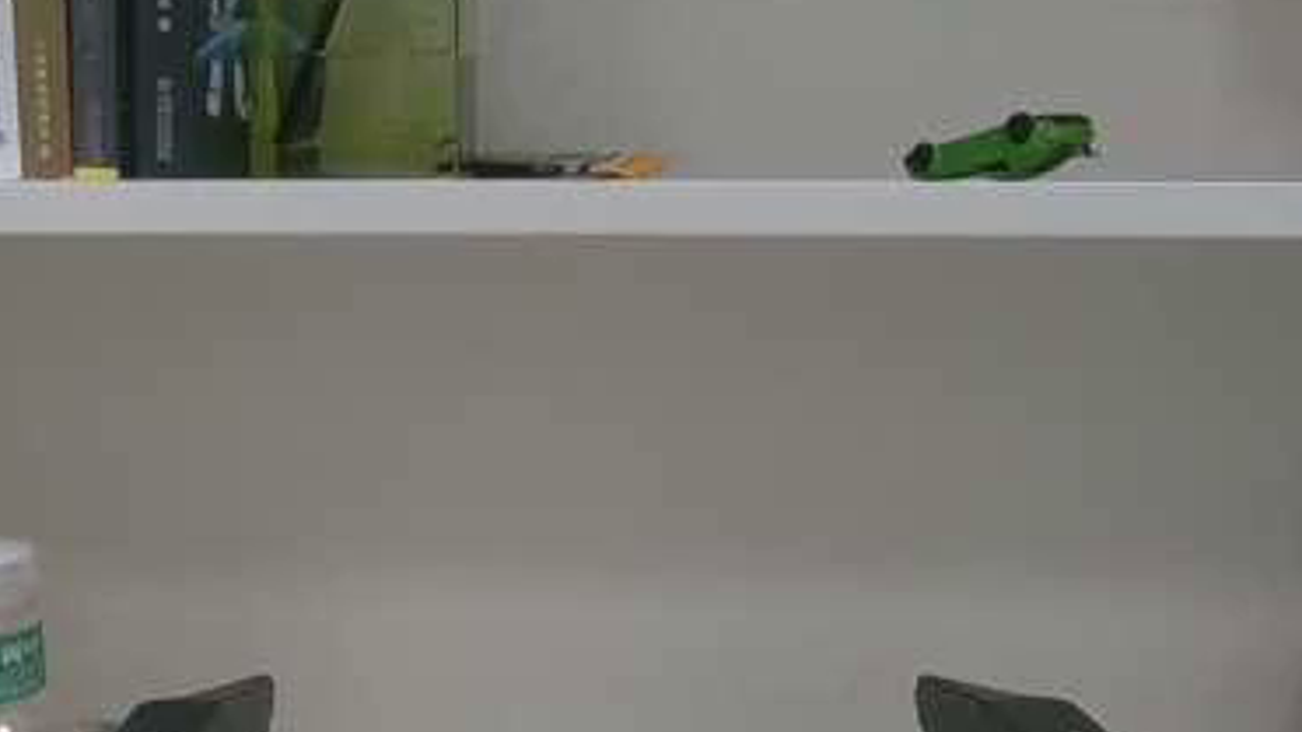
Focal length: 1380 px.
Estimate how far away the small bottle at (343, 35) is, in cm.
57.9
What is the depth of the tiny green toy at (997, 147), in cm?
58.4
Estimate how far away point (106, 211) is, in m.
0.470
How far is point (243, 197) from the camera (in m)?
0.468
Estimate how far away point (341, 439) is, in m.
0.732
